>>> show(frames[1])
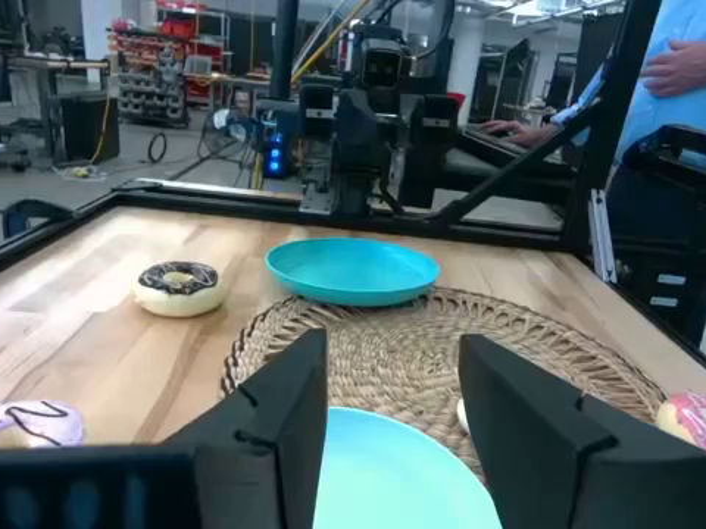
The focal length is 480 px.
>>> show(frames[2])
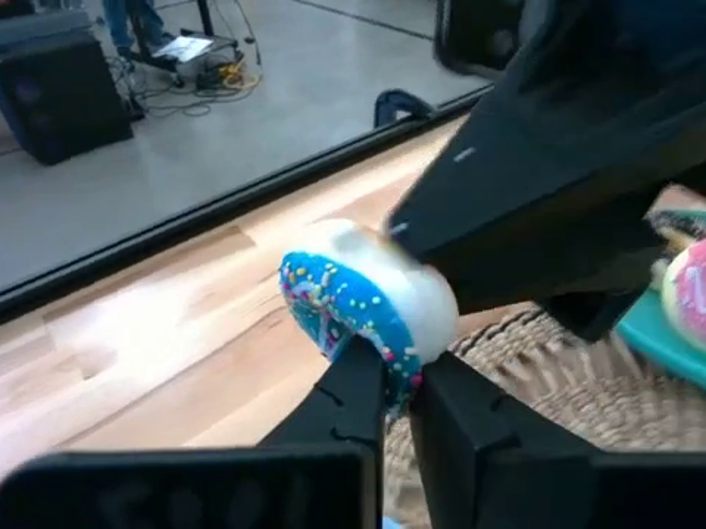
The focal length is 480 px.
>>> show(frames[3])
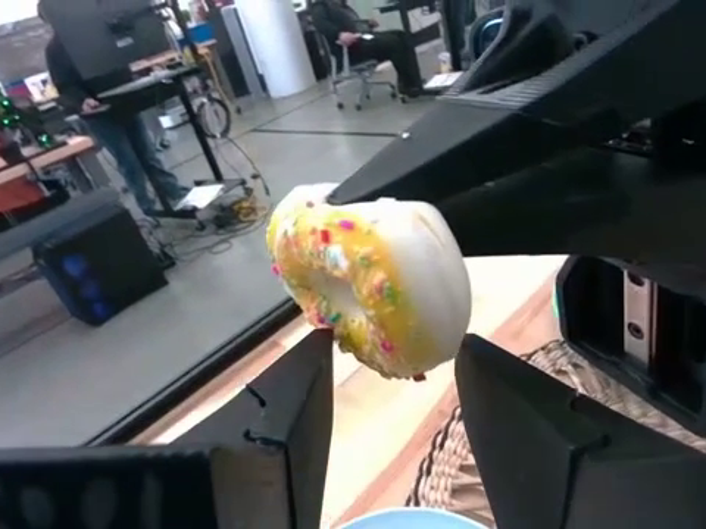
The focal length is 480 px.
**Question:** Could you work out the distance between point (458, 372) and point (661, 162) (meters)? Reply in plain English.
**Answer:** The straight-line distance between point (458, 372) and point (661, 162) is 0.066 m.

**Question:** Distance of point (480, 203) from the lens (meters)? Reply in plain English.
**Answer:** The camera's distance to point (480, 203) comes out to 0.094 m.

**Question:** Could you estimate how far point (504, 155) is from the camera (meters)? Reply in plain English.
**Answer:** In this image, the depth of point (504, 155) is roughly 0.088 m.

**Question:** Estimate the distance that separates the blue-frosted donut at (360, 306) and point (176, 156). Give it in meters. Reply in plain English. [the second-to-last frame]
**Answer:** The straight-line distance between the blue-frosted donut at (360, 306) and point (176, 156) is 2.547 m.

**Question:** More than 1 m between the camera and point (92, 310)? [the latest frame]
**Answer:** yes

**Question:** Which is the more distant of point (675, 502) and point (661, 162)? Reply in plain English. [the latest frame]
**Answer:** In terms of distance to the camera, between point (675, 502) and point (661, 162) the larger belongs to point (661, 162).

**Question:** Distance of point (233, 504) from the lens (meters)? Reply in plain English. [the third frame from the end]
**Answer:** Looking through the camera, point (233, 504) is about 0.041 m away.

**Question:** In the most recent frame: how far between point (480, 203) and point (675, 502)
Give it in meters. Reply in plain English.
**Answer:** The distance of point (480, 203) from point (675, 502) is about 0.061 m.

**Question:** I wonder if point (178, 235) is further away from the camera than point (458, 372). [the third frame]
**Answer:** yes

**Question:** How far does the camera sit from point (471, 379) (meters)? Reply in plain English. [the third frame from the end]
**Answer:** Point (471, 379) lies at roughly 0.097 m from the camera.

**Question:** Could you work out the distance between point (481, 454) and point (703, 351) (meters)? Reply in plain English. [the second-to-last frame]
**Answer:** The 3D distance between point (481, 454) and point (703, 351) comes to 0.320 m.

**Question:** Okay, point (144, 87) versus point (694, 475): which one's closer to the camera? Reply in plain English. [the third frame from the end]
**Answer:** Of point (144, 87) and point (694, 475), the shallower in depth is point (694, 475).

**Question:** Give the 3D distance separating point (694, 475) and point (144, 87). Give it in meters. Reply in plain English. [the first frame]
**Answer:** A straight line from point (694, 475) to point (144, 87) would be 4.378 m long.

